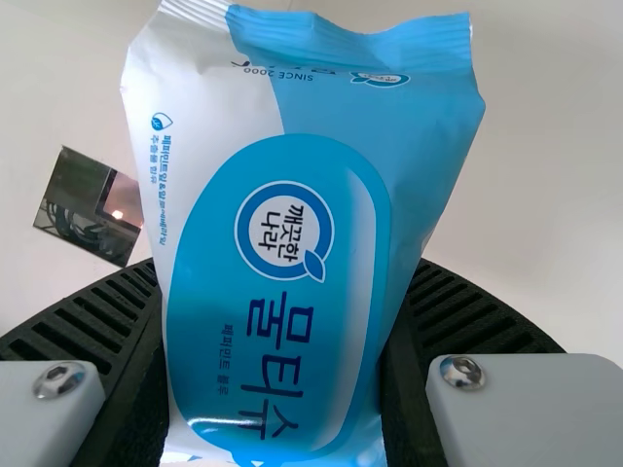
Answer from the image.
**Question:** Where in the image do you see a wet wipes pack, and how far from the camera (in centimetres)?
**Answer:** (277, 263), 7.5 centimeters

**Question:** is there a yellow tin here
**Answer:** No.

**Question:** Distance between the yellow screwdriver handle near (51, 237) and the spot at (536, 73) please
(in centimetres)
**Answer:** This photo doesn't show any yellow screwdriver handle.

